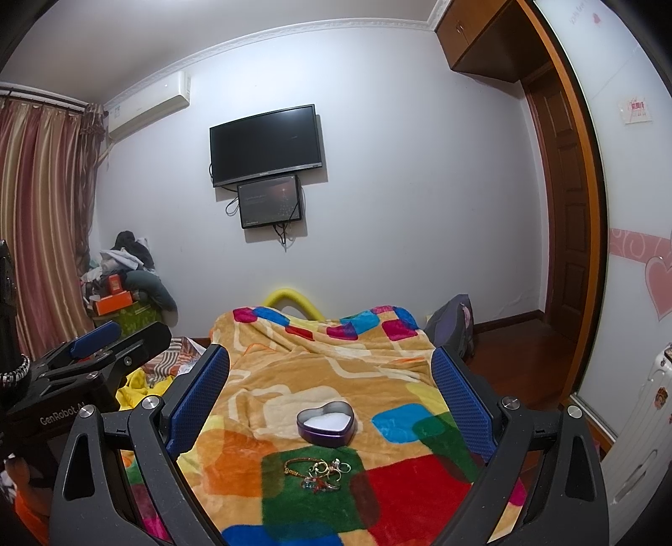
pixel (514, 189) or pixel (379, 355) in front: pixel (379, 355)
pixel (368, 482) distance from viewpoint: 27 cm
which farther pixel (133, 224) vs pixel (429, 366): pixel (133, 224)
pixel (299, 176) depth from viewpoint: 154 cm
